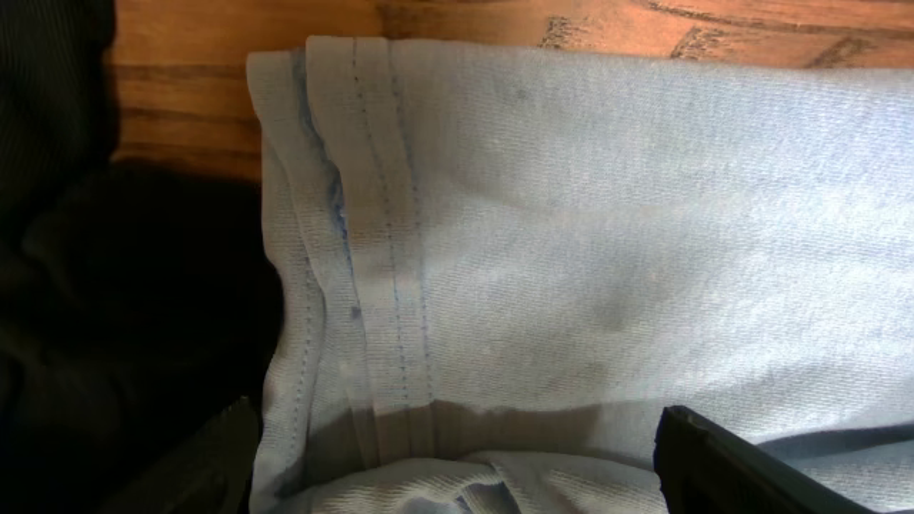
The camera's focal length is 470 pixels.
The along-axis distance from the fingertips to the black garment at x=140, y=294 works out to 0.007 metres.
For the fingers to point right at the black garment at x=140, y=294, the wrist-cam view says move up.
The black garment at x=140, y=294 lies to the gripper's left.
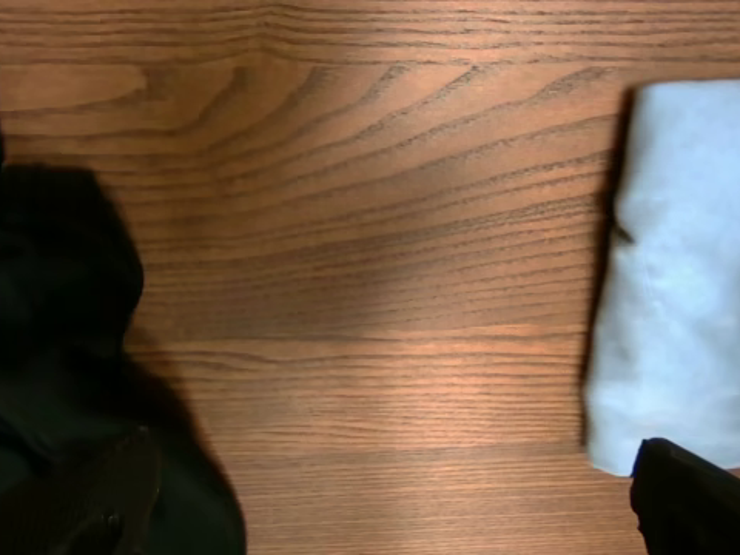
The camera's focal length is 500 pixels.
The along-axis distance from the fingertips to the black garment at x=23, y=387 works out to 0.088 metres.
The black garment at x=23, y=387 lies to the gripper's left.
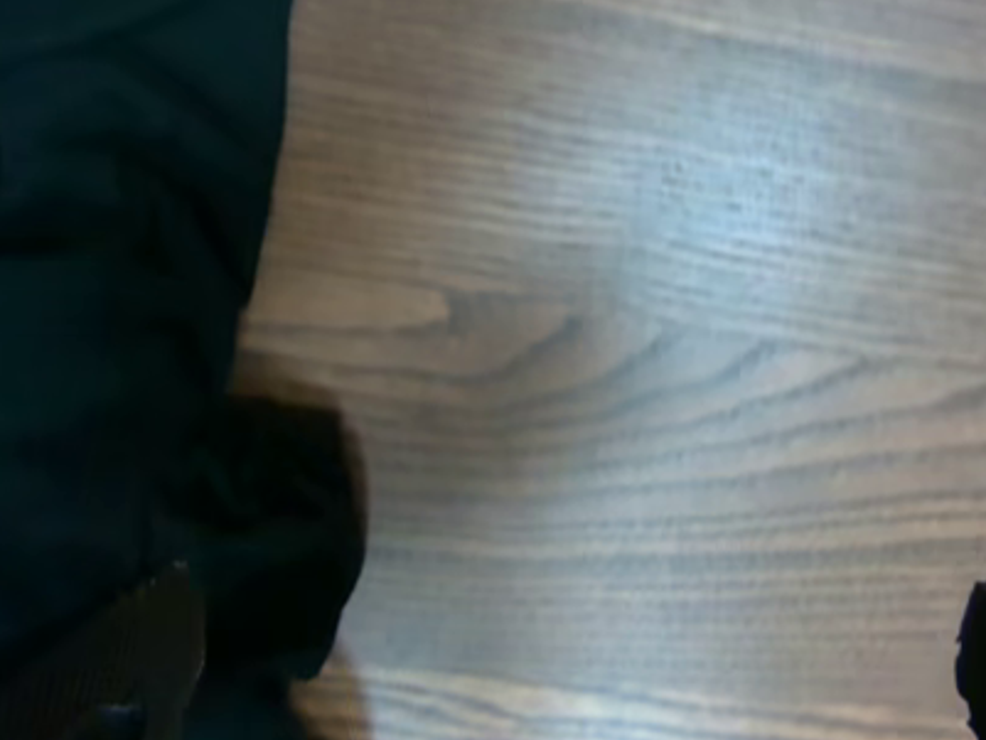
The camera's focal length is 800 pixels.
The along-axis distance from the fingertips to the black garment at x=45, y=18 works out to 0.149 metres.
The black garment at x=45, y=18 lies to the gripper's left.
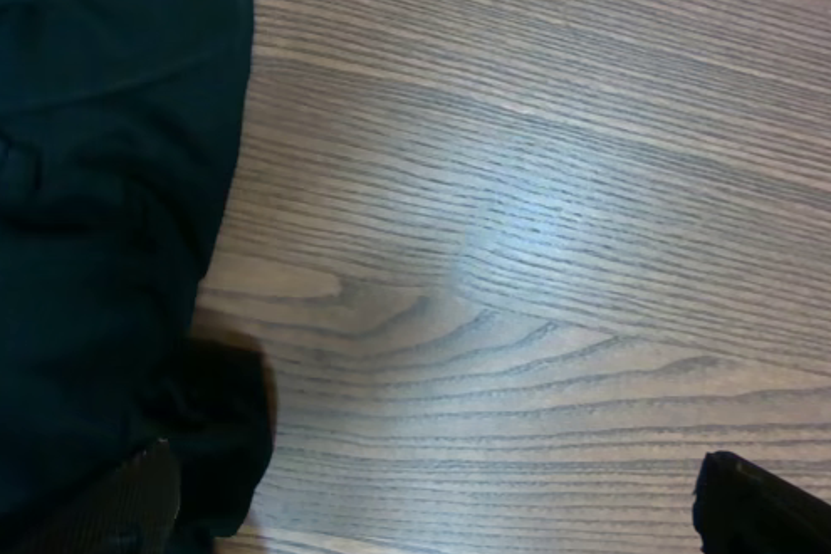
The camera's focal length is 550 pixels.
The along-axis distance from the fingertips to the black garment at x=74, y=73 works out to 0.150 metres.
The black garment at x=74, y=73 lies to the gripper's left.
